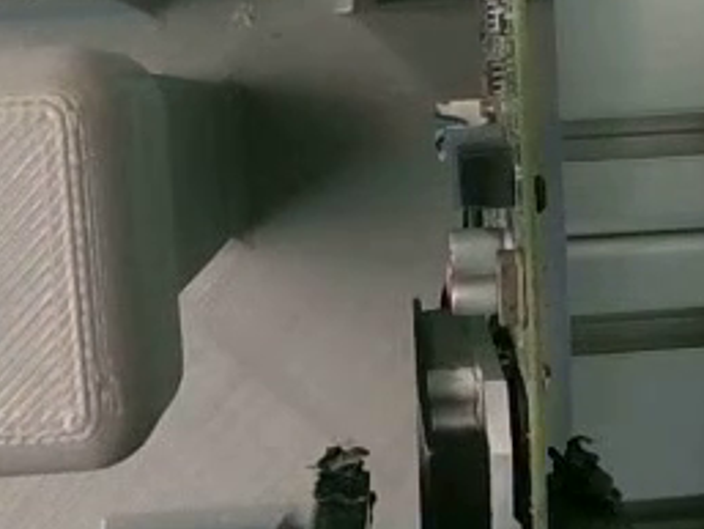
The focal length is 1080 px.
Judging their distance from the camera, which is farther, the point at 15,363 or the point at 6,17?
the point at 6,17

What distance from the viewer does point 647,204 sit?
0.215 m

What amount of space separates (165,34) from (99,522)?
3.81 inches

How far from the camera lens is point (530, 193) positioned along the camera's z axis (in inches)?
5.20

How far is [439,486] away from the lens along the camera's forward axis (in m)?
0.142

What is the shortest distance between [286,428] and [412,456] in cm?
2.6

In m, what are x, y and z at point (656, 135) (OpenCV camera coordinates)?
(0.061, -0.026, 0.213)

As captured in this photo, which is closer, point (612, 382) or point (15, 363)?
point (15, 363)

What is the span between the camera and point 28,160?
2.79 inches

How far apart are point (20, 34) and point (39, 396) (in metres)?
0.149

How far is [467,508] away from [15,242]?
86 millimetres

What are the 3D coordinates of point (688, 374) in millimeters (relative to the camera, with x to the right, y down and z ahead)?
(69, 22, 220)

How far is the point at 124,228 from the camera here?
0.075 m

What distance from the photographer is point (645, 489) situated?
224 mm

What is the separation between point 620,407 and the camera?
22.2cm

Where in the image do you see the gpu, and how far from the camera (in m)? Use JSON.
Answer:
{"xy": [513, 135], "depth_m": 0.133}

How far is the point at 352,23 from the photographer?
0.678 feet

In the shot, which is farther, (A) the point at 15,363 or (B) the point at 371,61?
(B) the point at 371,61
